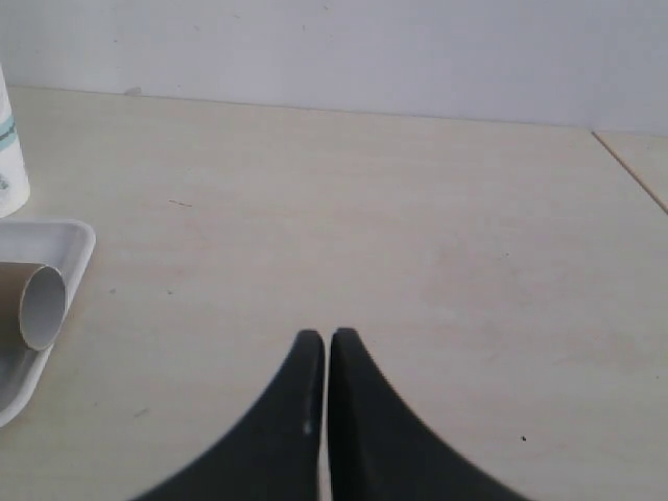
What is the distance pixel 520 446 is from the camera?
29.3 cm

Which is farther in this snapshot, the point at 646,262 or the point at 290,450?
the point at 646,262

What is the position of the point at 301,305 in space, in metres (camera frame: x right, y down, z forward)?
(-0.023, 0.054, 0.373)

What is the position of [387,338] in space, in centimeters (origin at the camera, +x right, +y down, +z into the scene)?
(3.8, 7.4, 35.3)

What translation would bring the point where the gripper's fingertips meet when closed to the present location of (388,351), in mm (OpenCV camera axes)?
(38, 49, 223)

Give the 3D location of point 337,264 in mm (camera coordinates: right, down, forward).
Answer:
(4, 28, 415)

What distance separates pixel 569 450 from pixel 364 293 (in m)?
0.164

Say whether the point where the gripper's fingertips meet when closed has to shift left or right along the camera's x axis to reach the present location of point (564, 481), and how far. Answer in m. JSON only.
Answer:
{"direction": "right", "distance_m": 0.124}

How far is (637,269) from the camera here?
440mm

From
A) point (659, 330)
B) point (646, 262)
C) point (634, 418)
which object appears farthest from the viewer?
point (646, 262)

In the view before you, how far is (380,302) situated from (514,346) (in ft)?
0.317

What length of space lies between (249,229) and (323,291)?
0.100 metres

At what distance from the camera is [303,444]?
0.072 metres

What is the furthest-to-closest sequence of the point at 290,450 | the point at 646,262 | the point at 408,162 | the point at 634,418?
the point at 408,162 → the point at 646,262 → the point at 634,418 → the point at 290,450

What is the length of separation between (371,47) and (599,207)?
31.7 cm

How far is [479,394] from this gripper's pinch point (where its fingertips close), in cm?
23.1

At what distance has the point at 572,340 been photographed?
365mm

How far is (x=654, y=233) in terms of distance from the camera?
0.492 metres

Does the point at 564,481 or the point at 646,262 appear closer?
the point at 564,481

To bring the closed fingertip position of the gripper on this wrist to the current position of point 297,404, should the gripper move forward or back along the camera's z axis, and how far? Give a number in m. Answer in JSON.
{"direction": "back", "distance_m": 0.037}

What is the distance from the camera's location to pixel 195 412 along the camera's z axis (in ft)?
0.966

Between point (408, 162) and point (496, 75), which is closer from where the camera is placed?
point (408, 162)

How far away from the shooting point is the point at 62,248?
0.403 metres

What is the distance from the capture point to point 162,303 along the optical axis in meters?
0.364

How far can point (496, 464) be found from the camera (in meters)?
0.283

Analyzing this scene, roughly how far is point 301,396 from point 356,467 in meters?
0.020

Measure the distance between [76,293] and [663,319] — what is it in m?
0.431
